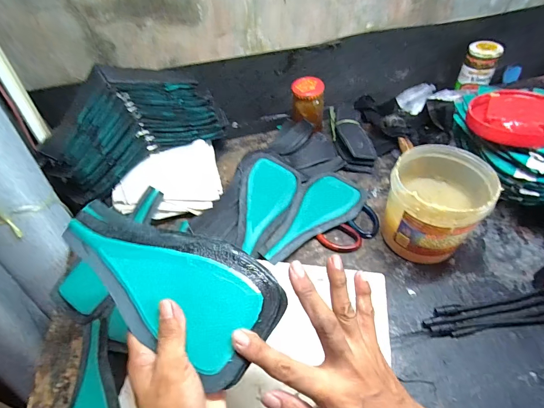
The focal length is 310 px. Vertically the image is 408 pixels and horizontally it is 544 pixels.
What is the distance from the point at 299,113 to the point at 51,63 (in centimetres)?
46.2

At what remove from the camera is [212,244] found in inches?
11.12

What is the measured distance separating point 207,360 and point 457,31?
773 millimetres

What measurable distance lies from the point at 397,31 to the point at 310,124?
0.263 m

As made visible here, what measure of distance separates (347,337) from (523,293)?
12.41 inches

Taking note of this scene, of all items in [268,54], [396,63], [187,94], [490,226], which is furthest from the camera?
[396,63]

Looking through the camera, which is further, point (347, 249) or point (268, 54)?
point (268, 54)

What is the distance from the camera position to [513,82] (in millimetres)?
723

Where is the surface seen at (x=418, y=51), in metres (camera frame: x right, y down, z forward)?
(0.313, -0.326, 0.665)

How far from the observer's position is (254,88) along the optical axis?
0.659 m

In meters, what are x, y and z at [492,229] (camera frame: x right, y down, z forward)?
(0.344, 0.040, 0.484)

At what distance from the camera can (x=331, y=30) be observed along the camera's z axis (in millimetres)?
606

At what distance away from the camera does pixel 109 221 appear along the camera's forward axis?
305 millimetres

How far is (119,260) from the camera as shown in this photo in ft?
0.917

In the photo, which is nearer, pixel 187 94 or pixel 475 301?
pixel 475 301

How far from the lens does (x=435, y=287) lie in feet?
1.404

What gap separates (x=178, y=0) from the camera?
52.3 cm

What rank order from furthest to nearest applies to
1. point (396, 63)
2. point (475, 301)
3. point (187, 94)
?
point (396, 63) → point (187, 94) → point (475, 301)

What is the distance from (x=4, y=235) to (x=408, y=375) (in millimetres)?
587

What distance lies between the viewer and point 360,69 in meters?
0.670

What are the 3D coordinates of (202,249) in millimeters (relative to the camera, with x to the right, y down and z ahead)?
(-63, 41, 279)

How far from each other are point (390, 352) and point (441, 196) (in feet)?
0.743
